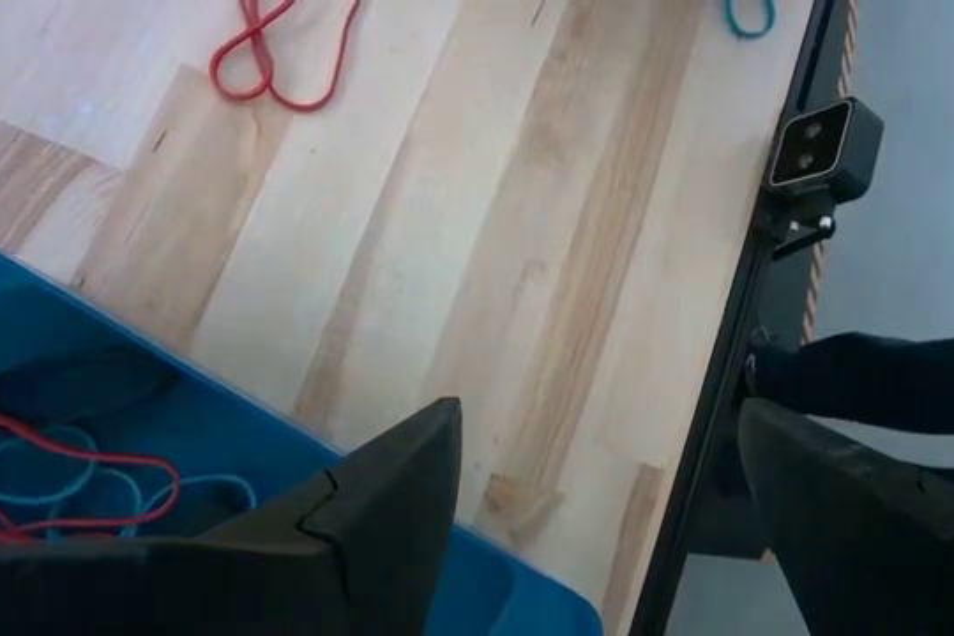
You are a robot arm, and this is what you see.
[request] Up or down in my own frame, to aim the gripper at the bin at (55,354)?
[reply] down
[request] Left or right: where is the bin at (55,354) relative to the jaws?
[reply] left
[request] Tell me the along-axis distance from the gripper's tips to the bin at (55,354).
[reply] about 3.5 in
